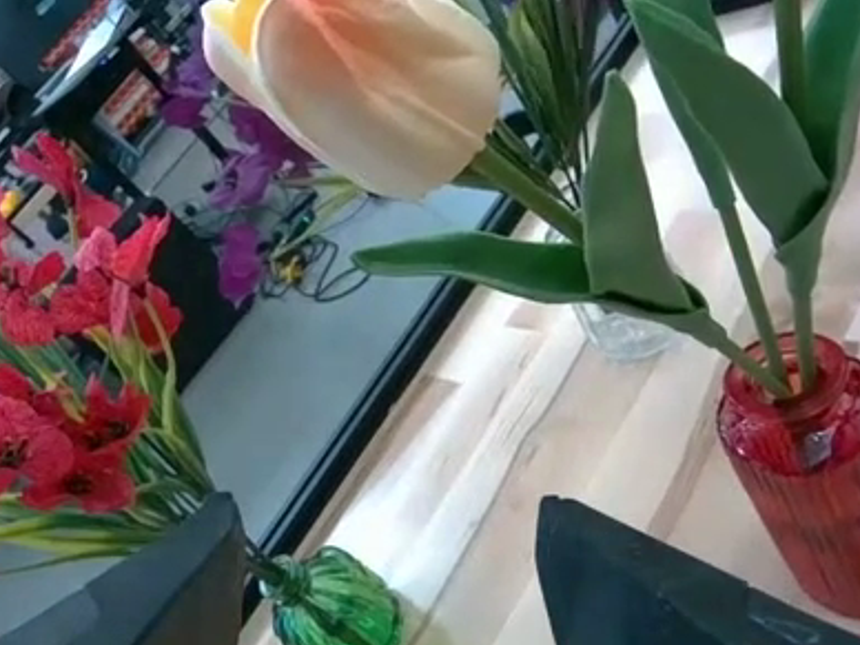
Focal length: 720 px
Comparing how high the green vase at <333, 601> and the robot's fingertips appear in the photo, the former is lower.
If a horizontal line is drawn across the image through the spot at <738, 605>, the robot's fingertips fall above it.
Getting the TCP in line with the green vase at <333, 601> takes 0.3 inches left and 7.6 inches down.
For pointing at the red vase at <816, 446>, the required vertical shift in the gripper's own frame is down.
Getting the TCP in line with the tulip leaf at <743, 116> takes 3.0 inches right and 2.4 inches up.
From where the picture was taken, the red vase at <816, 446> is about 8.9 inches away.
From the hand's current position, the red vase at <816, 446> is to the right.
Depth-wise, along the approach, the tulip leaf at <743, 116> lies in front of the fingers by 2.6 inches.
